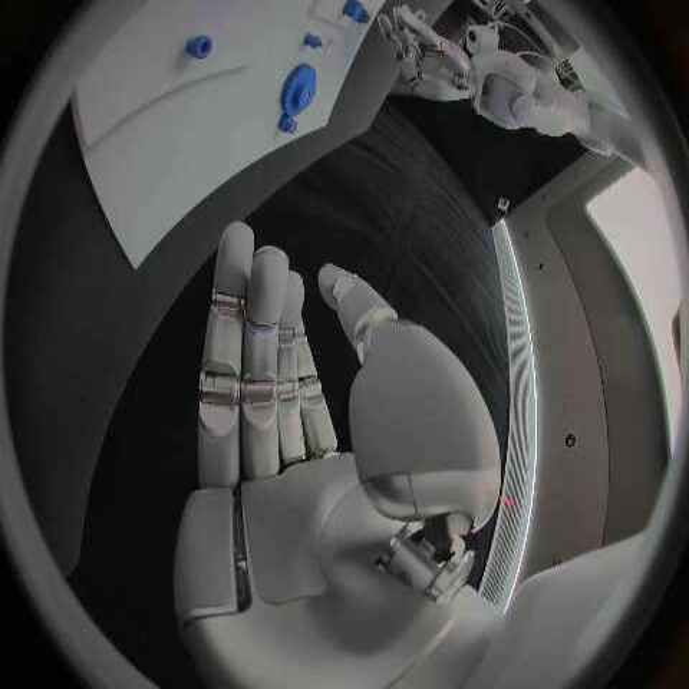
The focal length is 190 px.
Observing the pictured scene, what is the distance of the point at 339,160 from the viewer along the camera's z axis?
842 millimetres

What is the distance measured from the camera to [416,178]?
1.15 metres

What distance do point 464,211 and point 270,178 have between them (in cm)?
188.0

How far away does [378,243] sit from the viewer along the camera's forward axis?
78.8 cm

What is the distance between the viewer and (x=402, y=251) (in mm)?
842

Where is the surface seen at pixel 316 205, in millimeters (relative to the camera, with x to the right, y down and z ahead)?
(-89, -451, 704)

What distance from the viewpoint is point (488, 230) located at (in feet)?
5.43

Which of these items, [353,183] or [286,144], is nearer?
[286,144]

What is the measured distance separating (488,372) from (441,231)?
2.526ft

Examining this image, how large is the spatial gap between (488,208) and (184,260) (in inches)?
111.24

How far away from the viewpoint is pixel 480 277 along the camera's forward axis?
117.4 centimetres

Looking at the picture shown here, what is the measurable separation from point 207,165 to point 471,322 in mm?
1227

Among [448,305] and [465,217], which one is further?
[465,217]

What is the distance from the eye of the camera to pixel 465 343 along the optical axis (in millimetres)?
882

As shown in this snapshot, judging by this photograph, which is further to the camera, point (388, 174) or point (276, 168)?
point (388, 174)

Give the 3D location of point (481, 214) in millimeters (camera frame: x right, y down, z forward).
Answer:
(1668, -1212, 1687)

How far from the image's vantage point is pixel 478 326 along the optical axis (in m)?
0.99

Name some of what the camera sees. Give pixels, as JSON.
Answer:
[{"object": "knob", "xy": [300, 91]}]
